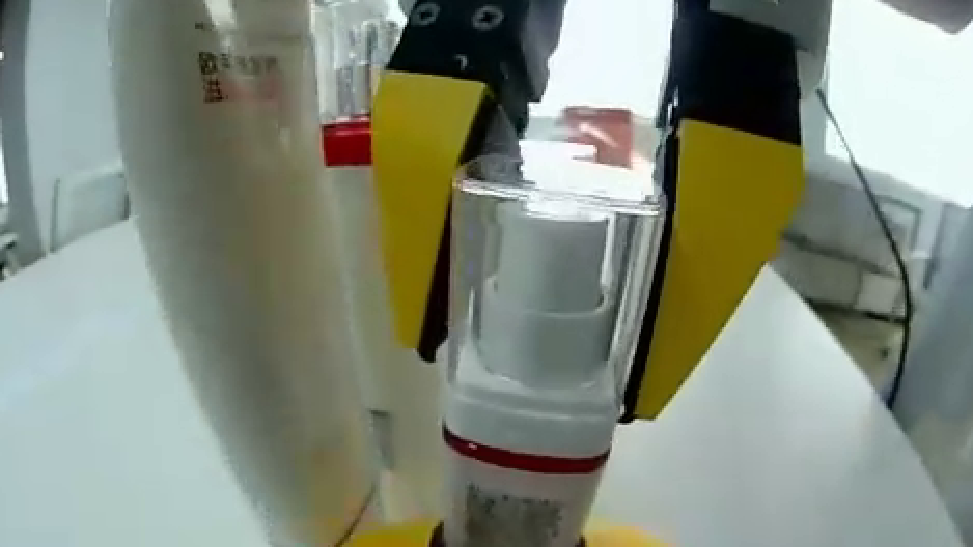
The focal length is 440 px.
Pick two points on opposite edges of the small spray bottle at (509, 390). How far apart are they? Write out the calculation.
Physical span ≈ 2.5 cm
Opposite edges: (447, 386), (621, 398)
Span in pixels = sqrt((621 - 447)^2 + (398 - 386)^2) = 174 px
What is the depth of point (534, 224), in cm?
5.3
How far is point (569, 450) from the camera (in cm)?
6.0
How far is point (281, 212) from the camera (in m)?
0.072
